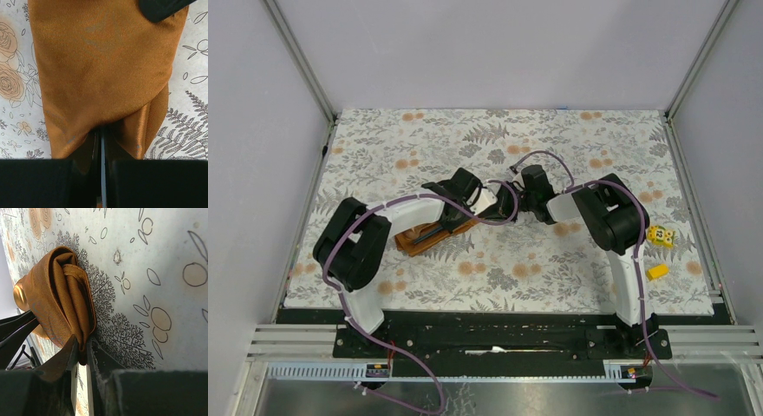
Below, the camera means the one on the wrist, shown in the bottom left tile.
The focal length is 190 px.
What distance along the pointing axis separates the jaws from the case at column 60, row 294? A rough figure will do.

0.01 m.

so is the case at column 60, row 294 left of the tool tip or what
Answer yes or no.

Yes.

